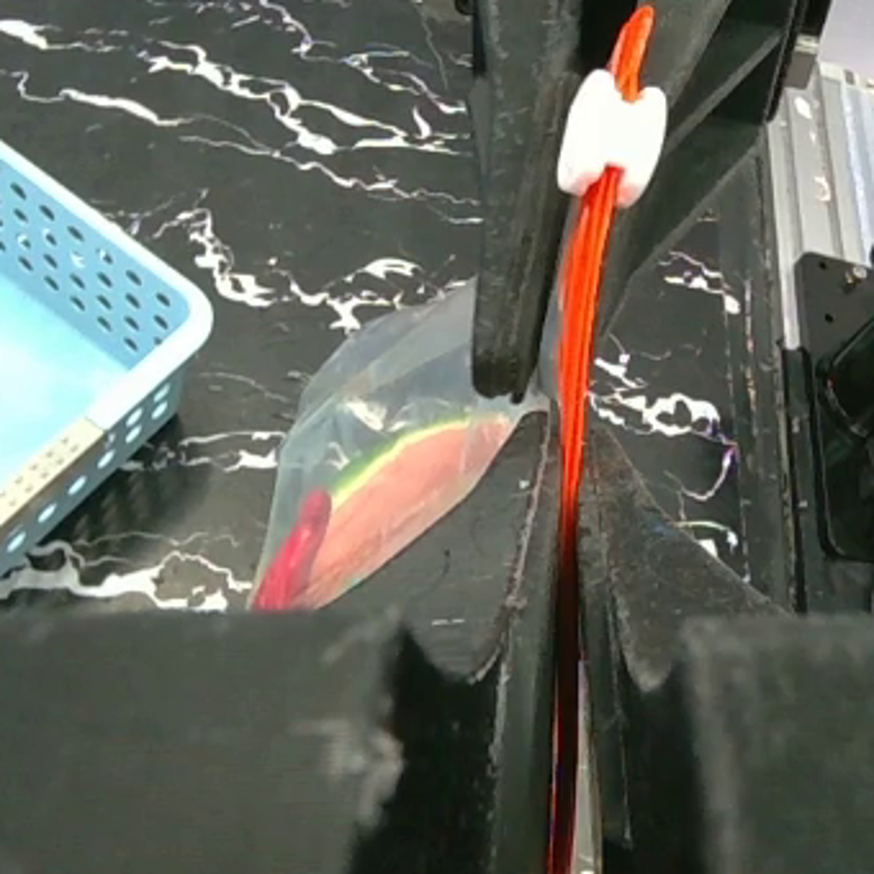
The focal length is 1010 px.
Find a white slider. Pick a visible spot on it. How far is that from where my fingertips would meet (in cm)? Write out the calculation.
Where the fingertips would meet: at (568, 446), depth ~ 14.9 cm
White slider: at (618, 132), depth ~ 13.2 cm
Ahead = object depth - fingertip depth = 13.2 - 14.9 = -1.7 cm
Right of the fingertips ~ 0.7 cm
Down from the fingertips ~ -4.3 cm
Distance = sqrt(ahead**2 + right**2 + down**2) = sqrt((-1.7)**2 + 0.7**2 + (-4.3)**2) = 4.7 cm
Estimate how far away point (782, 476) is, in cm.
53.7
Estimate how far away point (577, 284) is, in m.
0.13
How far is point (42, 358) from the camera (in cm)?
43.3
